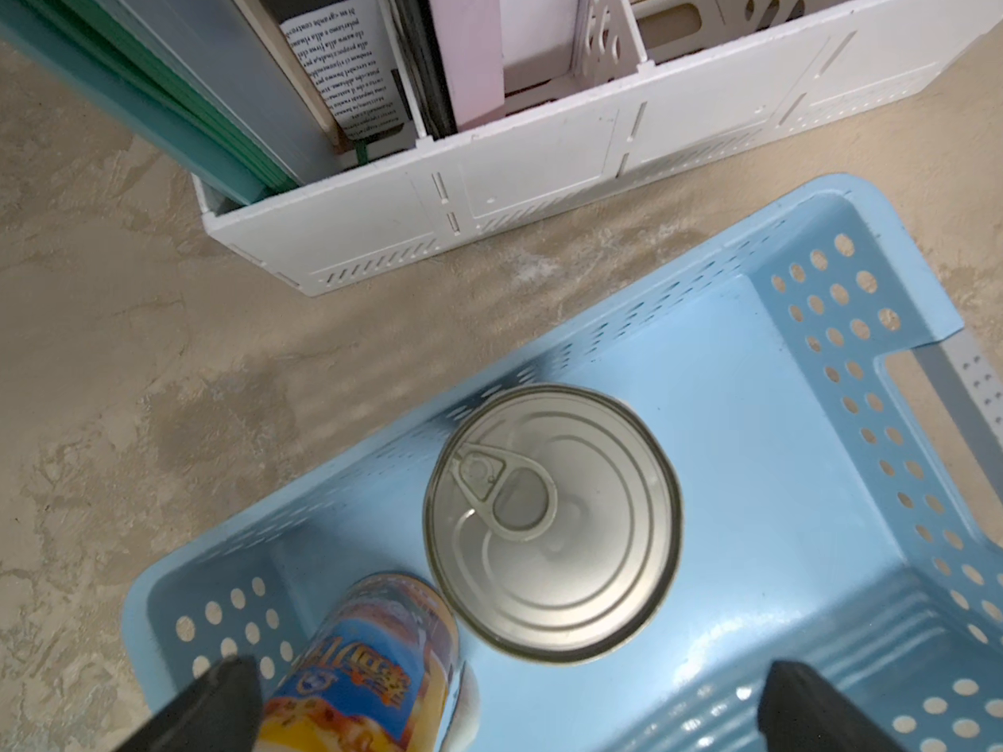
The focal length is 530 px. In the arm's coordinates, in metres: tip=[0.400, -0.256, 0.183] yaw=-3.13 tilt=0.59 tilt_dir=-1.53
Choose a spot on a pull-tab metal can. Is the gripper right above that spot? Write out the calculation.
Pull-tab metal can: pixel (549, 519)
Where the gripper would land: (523, 605)
Error right in the image ~ 0.007 m
Error up in the image ~ 0.022 m
Image right, in the arm's axes = (cos(yaw), sin(yaw)) = (cos(-3.13), sin(-3.13)) = (-1.000, -0.012)
Image up, in the arm's axes = (-sin(yaw), cos(yaw)) = (0.012, -1.000)
Move = error right * image right + error up * image up = 0.007 * (-1.000, -0.012) + 0.022 * (0.012, -1.000) = (-0.007, -0.022) m
New position = tip + move = (0.400, -0.256) + (-0.007, -0.022) = (0.393, -0.278) m
Distance to move = sqrt((-0.007)**2 + (-0.022)**2) = 0.023 m
Lined up (within 0.02 m)? 0.023 >= 0.02, so no
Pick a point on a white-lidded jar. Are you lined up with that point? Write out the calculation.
White-lidded jar: pixel (373, 664)
Where the gripper would land: (523, 605)
Error right in the image ~ -0.048 m
Error up in the image ~ -0.023 m
Image right, in the arm's axes = (cos(yaw), sin(yaw)) = (cos(-3.13), sin(-3.13)) = (-1.000, -0.012)
Image up, in the arm's axes = (-sin(yaw), cos(yaw)) = (0.012, -1.000)
Move = error right * image right + error up * image up = -0.048 * (-1.000, -0.012) + (-0.023) * (0.012, -1.000) = (0.048, 0.024) m
New position = tip + move = (0.400, -0.256) + (0.048, 0.024) = (0.448, -0.232) m
Distance to move = sqrt(0.048**2 + 0.024**2) = 0.054 m
Lined up (within 0.02 m)? 0.054 >= 0.02, so no
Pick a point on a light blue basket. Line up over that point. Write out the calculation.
Light blue basket: pixel (1001, 459)
Where the gripper would land: (523, 605)
Error right in the image ~ 0.157 m
Error up in the image ~ 0.037 m
Image right, in the arm's axes = (cos(yaw), sin(yaw)) = (cos(-3.13), sin(-3.13)) = (-1.000, -0.012)
Image up, in the arm's axes = (-sin(yaw), cos(yaw)) = (0.012, -1.000)
Move = error right * image right + error up * image up = 0.157 * (-1.000, -0.012) + 0.037 * (0.012, -1.000) = (-0.157, -0.039) m
New position = tip + move = (0.400, -0.256) + (-0.157, -0.039) = (0.243, -0.295) m
Distance to move = sqrt((-0.157)**2 + (-0.039)**2) = 0.162 m
Lined up already (within 0.02 m)? 0.162 >= 0.02, so no
